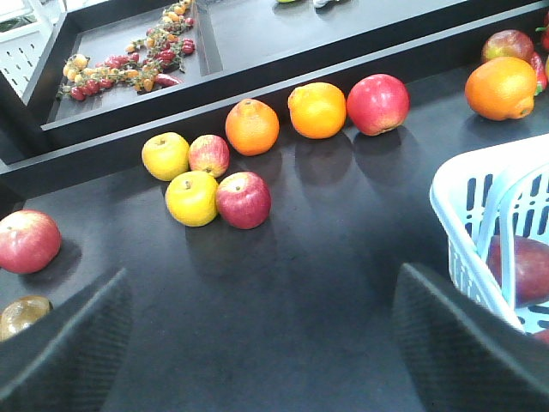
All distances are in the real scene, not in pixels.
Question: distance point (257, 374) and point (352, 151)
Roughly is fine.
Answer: about 376mm

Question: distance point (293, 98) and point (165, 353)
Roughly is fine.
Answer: about 422mm

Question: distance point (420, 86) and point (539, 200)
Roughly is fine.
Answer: about 375mm

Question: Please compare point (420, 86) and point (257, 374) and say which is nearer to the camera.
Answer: point (257, 374)

